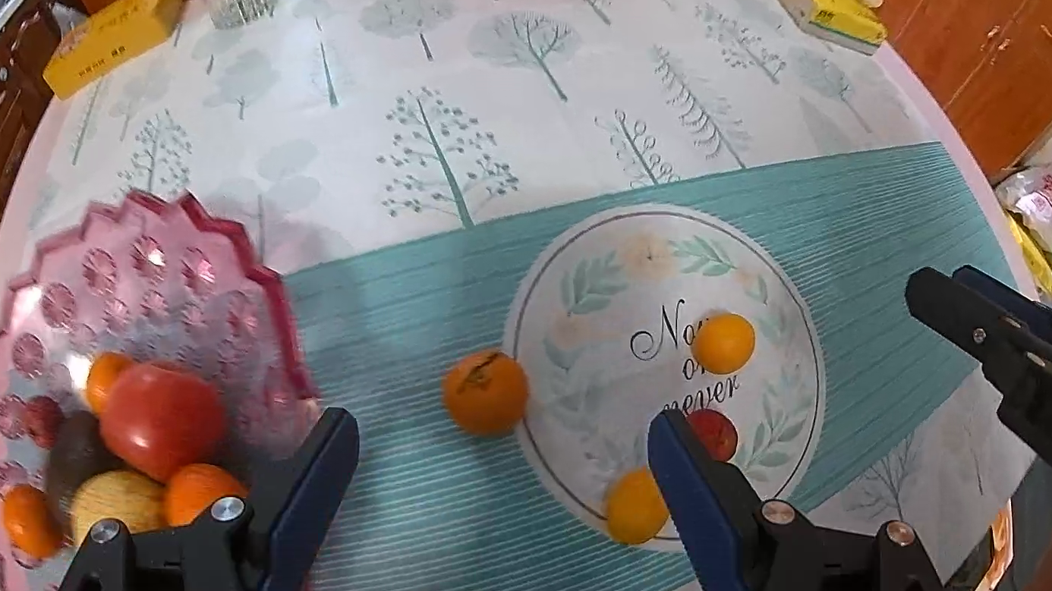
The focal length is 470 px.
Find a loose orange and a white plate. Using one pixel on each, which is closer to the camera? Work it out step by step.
Loose orange: pixel (486, 391), depth ≈ 20.0 cm
White plate: pixel (789, 312), depth ≈ 25.7 cm
Comparison: 20.0 < 25.7
Answer: loose orange
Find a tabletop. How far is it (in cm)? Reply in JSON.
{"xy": [423, 83], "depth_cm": 32.1}
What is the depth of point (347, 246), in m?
0.264
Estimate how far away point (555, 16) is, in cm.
36.5
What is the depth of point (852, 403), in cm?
23.3
